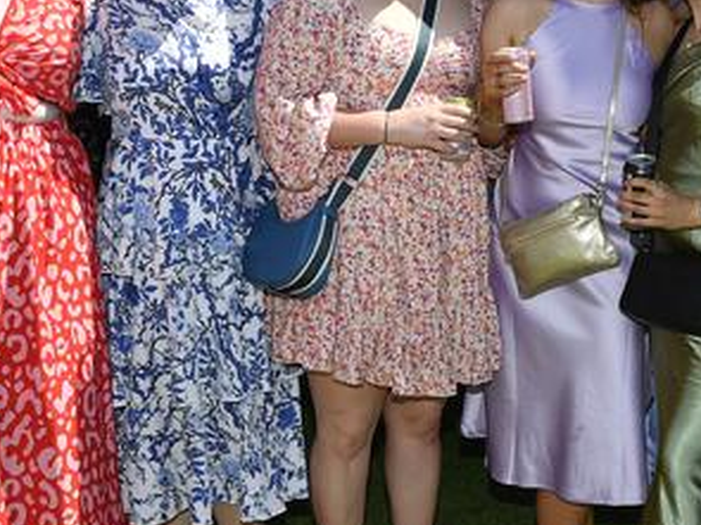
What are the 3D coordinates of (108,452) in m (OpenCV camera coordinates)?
(-0.65, 0.51, 3.63)

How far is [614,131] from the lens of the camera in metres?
3.52

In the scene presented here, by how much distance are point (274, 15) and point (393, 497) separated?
1.44 m

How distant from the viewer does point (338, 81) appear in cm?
358

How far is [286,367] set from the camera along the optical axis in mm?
3872

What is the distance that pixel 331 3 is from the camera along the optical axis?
11.6 ft

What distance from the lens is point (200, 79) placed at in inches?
142

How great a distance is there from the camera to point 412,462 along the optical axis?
3.90 m

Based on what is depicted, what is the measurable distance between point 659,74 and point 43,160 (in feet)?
5.37

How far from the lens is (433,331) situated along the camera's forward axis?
3.66 metres

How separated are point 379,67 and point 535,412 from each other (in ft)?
3.39

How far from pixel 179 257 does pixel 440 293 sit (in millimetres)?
719

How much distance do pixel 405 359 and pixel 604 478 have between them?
24.1 inches

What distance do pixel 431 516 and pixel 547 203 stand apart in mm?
1027

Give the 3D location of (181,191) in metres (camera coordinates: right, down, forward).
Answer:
(-0.46, -0.20, 3.63)

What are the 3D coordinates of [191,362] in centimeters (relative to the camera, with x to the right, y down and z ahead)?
(-44, 27, 372)

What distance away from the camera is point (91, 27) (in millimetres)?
3590

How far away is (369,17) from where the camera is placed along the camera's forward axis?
3.57m
